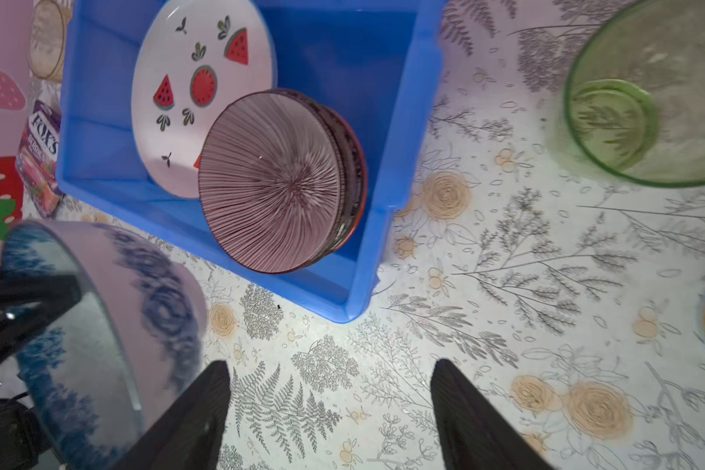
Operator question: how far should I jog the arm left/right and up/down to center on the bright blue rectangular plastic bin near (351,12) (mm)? 23 mm right / 120 mm up
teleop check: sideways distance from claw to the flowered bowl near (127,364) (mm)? 69 mm left
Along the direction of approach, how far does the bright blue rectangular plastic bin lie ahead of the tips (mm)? roughly 266 mm
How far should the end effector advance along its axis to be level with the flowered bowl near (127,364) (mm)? roughly 7 mm
